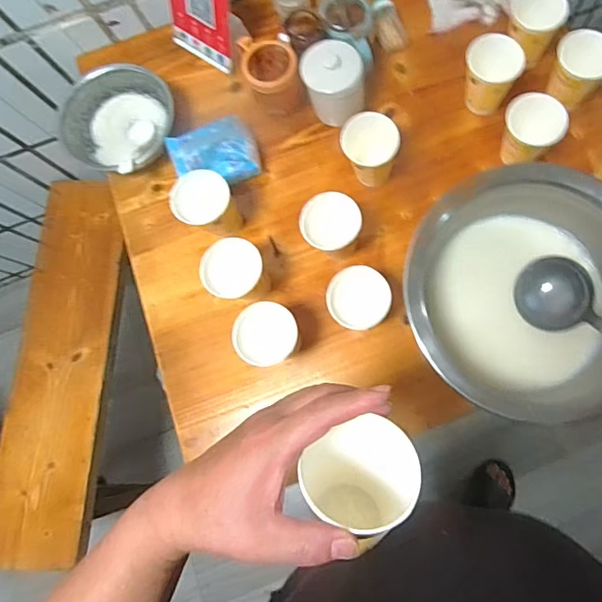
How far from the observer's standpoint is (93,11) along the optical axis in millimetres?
794

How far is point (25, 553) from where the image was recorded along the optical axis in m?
1.022

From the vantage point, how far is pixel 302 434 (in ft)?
1.007

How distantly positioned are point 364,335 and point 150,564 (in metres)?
0.421

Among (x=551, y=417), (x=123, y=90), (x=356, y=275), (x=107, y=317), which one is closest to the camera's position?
(x=551, y=417)

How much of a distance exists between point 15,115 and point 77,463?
2.250ft

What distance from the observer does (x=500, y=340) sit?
26.16 inches

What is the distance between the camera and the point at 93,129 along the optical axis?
0.812 metres

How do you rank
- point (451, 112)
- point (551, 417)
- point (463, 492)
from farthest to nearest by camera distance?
point (463, 492), point (451, 112), point (551, 417)

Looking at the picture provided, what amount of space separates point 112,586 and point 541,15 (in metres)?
0.785

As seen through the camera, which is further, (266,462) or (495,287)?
(495,287)

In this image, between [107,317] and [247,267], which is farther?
[107,317]

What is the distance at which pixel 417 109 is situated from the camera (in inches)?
28.86

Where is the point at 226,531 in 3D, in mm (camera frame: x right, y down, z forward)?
(-40, 133, 301)

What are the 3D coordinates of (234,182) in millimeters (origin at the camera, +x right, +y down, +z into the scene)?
(-97, -186, 741)

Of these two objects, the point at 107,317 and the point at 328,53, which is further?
the point at 107,317

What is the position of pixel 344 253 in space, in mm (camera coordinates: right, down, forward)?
(70, -74, 700)

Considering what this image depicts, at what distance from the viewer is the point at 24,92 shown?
0.918m

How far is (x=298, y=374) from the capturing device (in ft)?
2.261

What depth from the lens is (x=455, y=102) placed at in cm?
72.1

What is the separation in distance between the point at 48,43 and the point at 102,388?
2.131 ft

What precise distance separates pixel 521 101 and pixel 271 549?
59.5 cm

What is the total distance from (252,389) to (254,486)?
1.330 feet
